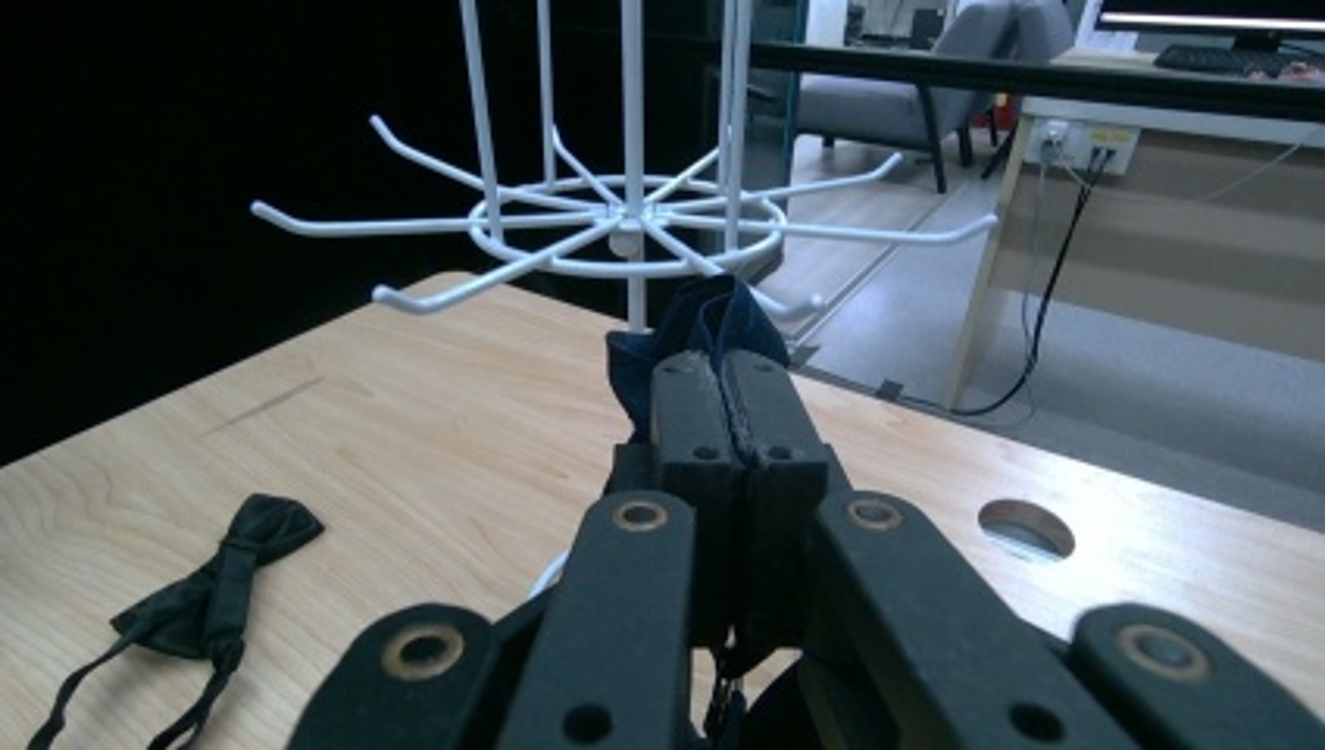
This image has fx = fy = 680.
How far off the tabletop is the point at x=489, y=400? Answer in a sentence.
Measured up from the tabletop, the point at x=489, y=400 is at 0 mm.

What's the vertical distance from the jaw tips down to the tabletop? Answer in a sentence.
The fingertips are 209 mm off the tabletop.

